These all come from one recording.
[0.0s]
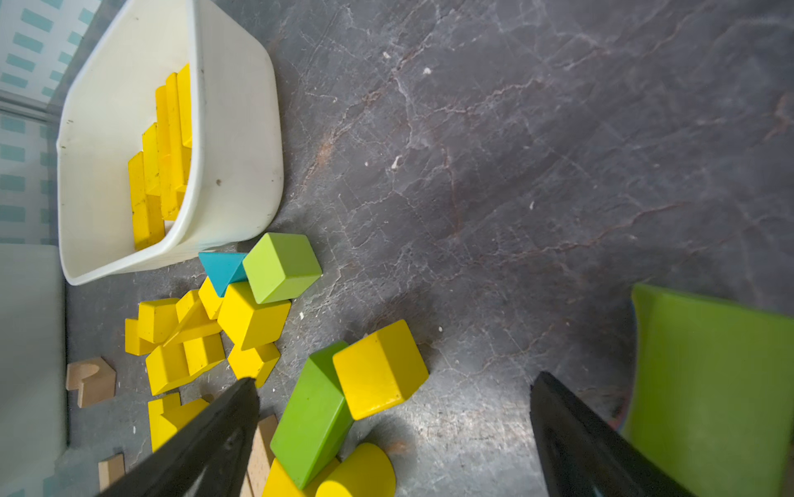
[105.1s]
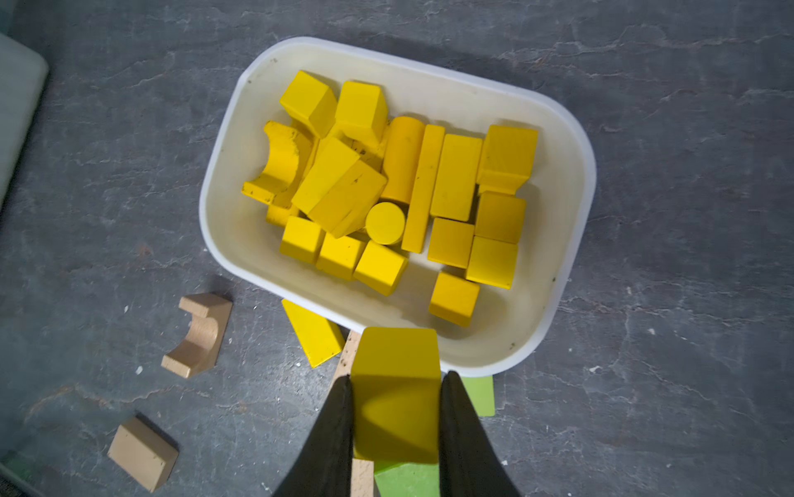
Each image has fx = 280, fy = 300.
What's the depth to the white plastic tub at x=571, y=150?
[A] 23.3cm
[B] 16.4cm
[B] 16.4cm
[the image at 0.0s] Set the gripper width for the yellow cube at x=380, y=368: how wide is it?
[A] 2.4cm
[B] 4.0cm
[B] 4.0cm
